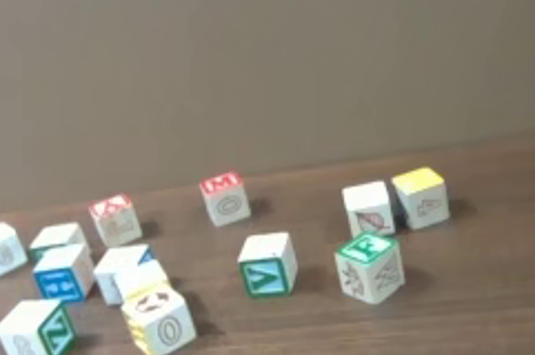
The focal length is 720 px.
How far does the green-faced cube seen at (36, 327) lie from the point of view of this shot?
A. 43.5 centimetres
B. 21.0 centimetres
A
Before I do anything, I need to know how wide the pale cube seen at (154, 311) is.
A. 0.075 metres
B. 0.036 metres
B
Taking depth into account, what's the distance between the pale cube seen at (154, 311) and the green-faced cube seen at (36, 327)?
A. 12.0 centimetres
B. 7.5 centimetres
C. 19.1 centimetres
B
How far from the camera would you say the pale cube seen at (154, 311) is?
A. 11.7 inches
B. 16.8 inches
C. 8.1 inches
B
